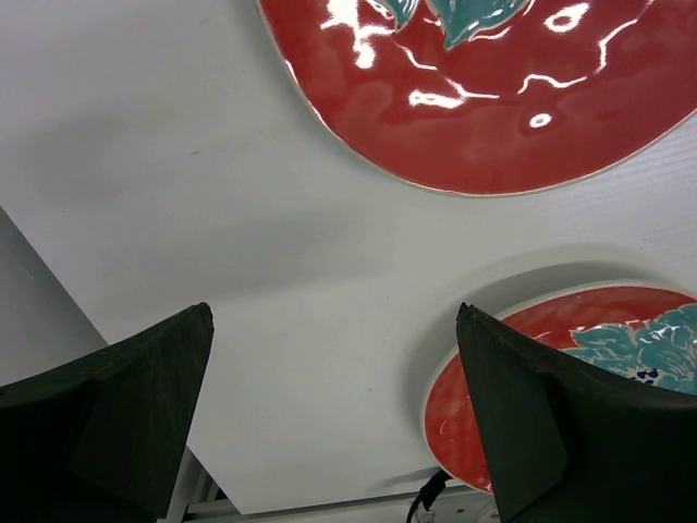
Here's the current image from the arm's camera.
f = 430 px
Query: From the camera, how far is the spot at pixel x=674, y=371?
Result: It's 0.286 m away.
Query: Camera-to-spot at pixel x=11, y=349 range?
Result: I'd estimate 0.309 m.
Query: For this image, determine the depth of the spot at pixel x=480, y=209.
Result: Somewhere near 0.243 m.
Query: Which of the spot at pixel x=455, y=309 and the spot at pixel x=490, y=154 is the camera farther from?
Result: The spot at pixel x=455, y=309, it's more distant.
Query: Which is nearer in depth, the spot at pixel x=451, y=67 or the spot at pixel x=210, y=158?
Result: The spot at pixel x=451, y=67, it seems.
